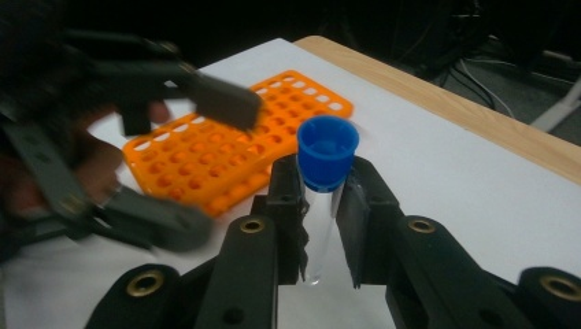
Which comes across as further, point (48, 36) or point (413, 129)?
point (413, 129)

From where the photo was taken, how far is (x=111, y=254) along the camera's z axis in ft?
0.936

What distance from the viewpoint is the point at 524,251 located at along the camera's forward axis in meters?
0.263

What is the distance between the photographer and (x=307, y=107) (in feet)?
1.187

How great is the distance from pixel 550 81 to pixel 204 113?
1.992 m

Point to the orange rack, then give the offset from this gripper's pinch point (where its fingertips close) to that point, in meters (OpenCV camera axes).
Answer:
(226,147), offset (-0.075, -0.024, 0.202)

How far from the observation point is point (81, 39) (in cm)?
15.1

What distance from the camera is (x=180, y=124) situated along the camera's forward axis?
13.55 inches

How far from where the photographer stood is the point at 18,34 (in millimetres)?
131

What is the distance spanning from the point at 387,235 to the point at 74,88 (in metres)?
0.156

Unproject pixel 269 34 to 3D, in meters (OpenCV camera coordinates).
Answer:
(-0.096, -0.600, 1.382)

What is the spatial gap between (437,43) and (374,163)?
138.7 cm

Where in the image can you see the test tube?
(324, 206)

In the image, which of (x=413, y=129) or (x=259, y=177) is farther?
(x=413, y=129)

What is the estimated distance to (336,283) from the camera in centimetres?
25.3

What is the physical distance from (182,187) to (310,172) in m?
0.229

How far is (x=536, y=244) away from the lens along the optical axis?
266 millimetres

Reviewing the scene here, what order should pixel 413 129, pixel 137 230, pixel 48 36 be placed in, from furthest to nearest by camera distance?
pixel 413 129 > pixel 48 36 > pixel 137 230

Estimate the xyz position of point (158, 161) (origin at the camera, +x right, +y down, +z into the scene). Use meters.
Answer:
(-0.133, -0.003, 0.301)
